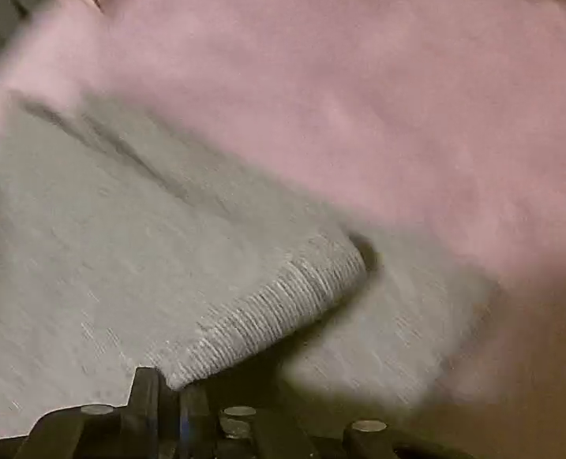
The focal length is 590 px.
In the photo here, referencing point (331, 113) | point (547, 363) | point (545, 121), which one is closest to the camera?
point (547, 363)

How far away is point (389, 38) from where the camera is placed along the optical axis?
0.846ft

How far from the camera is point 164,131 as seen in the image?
0.925 ft

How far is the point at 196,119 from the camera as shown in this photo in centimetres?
29.3

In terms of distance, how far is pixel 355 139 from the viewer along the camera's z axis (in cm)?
23.5

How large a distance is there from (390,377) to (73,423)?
10.8 cm

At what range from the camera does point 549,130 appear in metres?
0.199

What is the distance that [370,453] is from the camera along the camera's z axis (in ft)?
0.273

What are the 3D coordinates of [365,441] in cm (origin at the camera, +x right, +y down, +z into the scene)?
(1.4, 3.2, 8.7)

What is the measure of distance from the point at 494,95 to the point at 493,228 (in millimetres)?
58

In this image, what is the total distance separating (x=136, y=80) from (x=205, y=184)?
139 mm

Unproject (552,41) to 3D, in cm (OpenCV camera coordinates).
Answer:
(11.4, -7.6, 21.7)

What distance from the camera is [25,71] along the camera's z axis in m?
0.460

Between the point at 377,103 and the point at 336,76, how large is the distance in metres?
0.031

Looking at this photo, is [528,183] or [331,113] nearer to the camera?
[528,183]

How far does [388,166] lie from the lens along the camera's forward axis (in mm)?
221

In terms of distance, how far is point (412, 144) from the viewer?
221 millimetres

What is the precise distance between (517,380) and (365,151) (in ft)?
0.351

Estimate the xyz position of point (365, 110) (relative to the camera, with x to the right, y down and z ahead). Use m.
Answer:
(0.035, -0.049, 0.242)

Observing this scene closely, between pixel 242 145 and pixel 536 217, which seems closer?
pixel 536 217

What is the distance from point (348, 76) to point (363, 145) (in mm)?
43

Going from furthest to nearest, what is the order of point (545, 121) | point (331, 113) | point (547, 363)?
1. point (331, 113)
2. point (545, 121)
3. point (547, 363)
